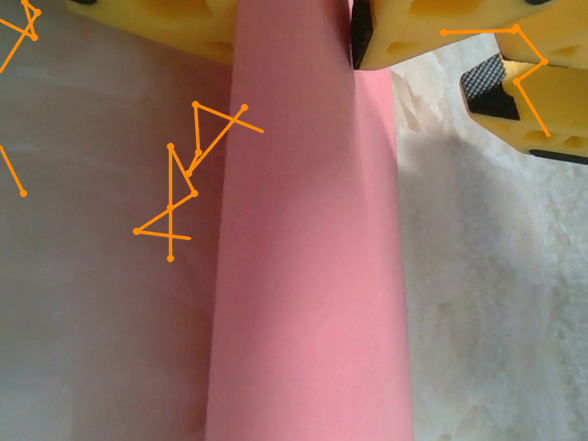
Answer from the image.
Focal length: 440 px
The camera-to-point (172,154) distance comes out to 8.8 cm.
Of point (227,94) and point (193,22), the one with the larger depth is point (227,94).
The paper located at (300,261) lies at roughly 6.4 cm from the camera.
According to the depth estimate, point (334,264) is 7.0 cm from the camera.
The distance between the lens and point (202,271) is 8.9 cm.
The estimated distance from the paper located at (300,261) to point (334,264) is 0.8 cm.
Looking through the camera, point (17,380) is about 6.5 cm away.
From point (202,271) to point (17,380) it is 3.5 cm.
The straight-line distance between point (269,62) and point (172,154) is 3.2 cm.
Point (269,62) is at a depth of 6.6 cm.
